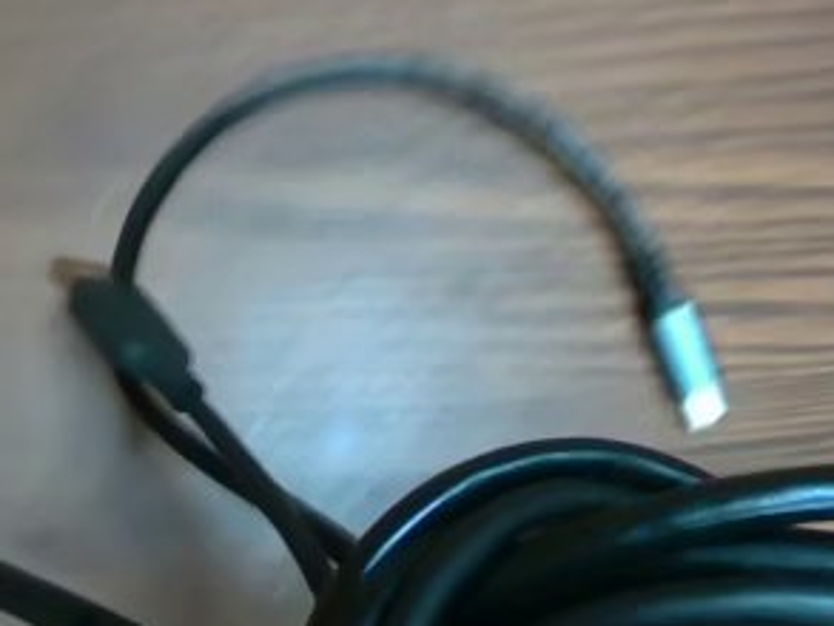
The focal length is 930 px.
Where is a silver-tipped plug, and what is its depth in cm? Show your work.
Location: (684, 351)
Edges: (669, 310), (711, 425)
Size in pixels = √((711 − 669)² + (425 − 310)²) = 122 px
True size ≈ 3.0 cm
Depth = focal length × true size ÷ size in pixels = 930 × 3.0 ÷ 122 = 22.9 cm
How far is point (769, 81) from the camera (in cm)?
24.1
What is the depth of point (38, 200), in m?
0.203
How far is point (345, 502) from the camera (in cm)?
20.5
